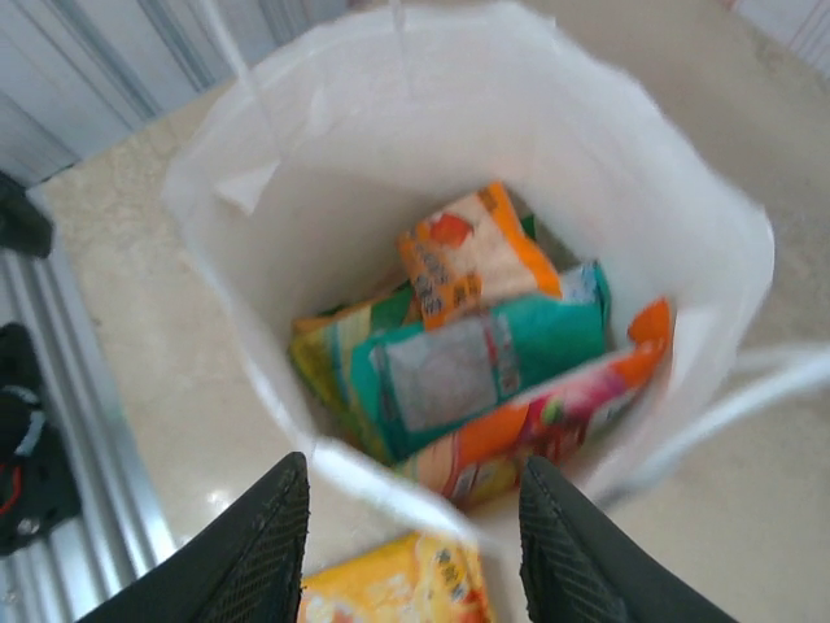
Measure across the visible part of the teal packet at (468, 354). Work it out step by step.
Actual size ~ 15.4 cm
Edge pixels: (362, 410), (605, 282)
Size in pixels = sqrt((605 - 362)**2 + (410 - 282)**2) = 275 px
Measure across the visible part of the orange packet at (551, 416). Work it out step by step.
Actual size ~ 11.7 cm
Edge pixels: (435, 491), (670, 342)
Size in pixels = sqrt((670 - 435)**2 + (491 - 342)**2) = 278 px
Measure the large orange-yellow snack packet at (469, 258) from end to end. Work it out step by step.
Actual size ~ 7.2 cm
Edge pixels: (410, 279), (529, 238)
Size in pixels = sqrt((529 - 410)**2 + (279 - 238)**2) = 126 px
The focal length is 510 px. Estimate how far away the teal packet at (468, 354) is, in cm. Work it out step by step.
Depth = focal length * actual size / size in pixels = 510 * 15.4 / 275 = 28.6 cm
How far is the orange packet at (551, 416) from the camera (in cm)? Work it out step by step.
Depth = focal length * actual size / size in pixels = 510 * 11.7 / 278 = 21.5 cm
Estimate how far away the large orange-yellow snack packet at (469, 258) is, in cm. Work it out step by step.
Depth = focal length * actual size / size in pixels = 510 * 7.2 / 126 = 29.1 cm
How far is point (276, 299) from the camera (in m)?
0.310
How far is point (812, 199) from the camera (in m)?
0.432
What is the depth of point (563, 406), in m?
0.216
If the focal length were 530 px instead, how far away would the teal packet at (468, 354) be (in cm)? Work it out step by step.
Depth = focal length * actual size / size in pixels = 530 * 15.4 / 275 = 29.7 cm
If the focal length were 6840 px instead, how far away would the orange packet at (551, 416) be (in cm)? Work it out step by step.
Depth = focal length * actual size / size in pixels = 6840 * 11.7 / 278 = 287.9 cm
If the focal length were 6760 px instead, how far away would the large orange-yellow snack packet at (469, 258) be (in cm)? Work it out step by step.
Depth = focal length * actual size / size in pixels = 6760 * 7.2 / 126 = 386.3 cm
